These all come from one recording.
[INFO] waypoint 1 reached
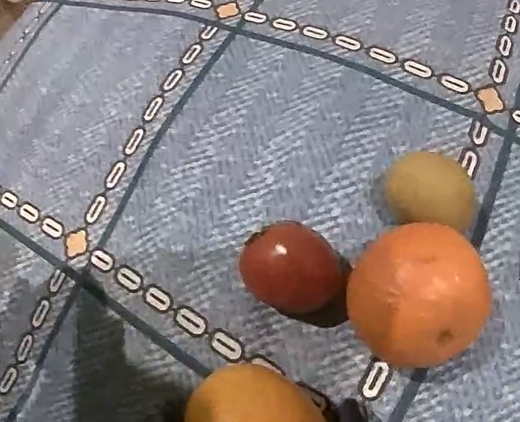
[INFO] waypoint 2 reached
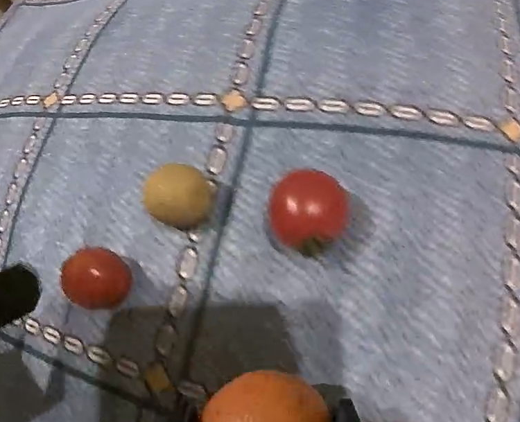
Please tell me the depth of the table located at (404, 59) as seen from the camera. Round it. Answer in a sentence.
Its depth is about 19 cm.
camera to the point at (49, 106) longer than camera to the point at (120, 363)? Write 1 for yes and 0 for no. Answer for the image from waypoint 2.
1
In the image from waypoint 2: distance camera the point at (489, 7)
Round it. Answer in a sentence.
It's about 19 cm away.
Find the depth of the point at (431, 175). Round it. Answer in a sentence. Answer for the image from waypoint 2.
It's roughly 16 cm from the lens.
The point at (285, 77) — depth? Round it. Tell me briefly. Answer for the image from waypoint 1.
17 cm, roughly.
